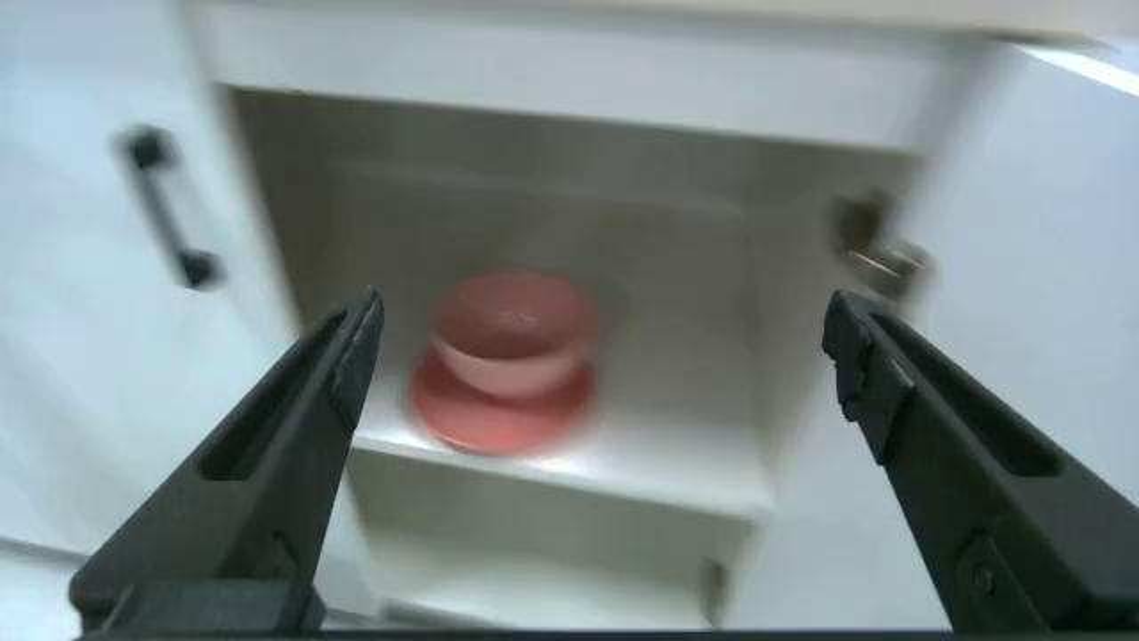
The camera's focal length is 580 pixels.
**How wide must the gripper open to fit around the pink bowl @ [516, 317] (inches)? Reply in plain English.**
I'd estimate 5.3 in.

**How much distance separates the camera from the pink bowl @ [516, 317] (inches)? Reply in plain English.**
Maybe 22.4 in.

